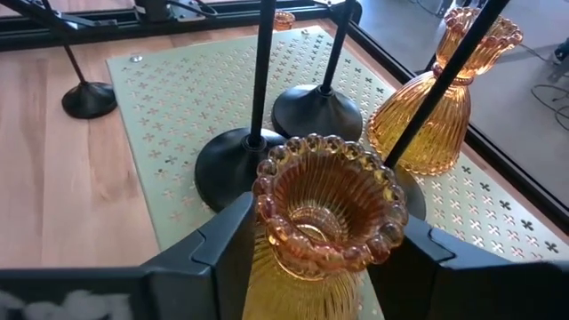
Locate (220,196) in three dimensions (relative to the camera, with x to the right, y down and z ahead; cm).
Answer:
(-3.4, 2.1, 16.0)

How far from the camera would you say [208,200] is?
0.532ft

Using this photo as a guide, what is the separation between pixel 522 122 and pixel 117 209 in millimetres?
2460

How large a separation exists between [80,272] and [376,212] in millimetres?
62

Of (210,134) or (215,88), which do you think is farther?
(215,88)

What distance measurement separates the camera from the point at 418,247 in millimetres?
65

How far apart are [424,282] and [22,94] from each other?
20.29 inches

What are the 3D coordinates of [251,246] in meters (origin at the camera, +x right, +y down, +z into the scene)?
(-0.010, 0.028, 0.092)

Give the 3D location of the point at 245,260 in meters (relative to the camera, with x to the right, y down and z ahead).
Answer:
(-0.011, 0.031, 0.086)

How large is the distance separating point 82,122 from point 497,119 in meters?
2.319

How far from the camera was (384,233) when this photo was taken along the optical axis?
0.068m

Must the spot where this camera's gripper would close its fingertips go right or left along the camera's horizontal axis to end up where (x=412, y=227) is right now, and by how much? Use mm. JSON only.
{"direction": "right", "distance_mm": 23}

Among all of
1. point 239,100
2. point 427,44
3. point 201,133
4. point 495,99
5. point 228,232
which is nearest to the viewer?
point 228,232

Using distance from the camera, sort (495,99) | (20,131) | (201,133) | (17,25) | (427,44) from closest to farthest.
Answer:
(201,133)
(20,131)
(17,25)
(495,99)
(427,44)

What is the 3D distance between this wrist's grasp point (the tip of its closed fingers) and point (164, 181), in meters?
0.104

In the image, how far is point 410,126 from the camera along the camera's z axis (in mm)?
133

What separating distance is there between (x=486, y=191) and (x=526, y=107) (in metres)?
2.503

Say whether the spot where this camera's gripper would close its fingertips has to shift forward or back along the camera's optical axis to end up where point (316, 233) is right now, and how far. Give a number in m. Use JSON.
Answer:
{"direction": "back", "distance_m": 0.024}

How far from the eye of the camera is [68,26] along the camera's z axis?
454 millimetres

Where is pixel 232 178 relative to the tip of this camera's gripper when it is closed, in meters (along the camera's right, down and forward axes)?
(-0.039, -0.007, 0.053)

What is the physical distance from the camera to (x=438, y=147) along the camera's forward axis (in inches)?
7.56

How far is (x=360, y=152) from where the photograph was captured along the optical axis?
7.9 centimetres

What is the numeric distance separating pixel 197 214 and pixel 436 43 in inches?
118.73

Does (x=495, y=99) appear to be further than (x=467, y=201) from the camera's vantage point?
Yes

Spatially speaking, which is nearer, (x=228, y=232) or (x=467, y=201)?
(x=228, y=232)

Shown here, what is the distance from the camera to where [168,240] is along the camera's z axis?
0.151m

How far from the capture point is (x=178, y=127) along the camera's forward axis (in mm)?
202
